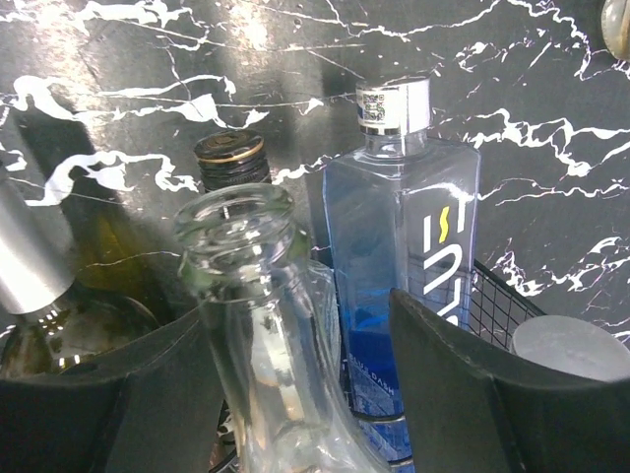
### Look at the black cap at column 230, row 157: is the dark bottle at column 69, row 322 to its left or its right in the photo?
left

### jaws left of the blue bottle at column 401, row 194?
yes

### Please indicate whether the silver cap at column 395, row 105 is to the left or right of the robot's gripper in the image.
right

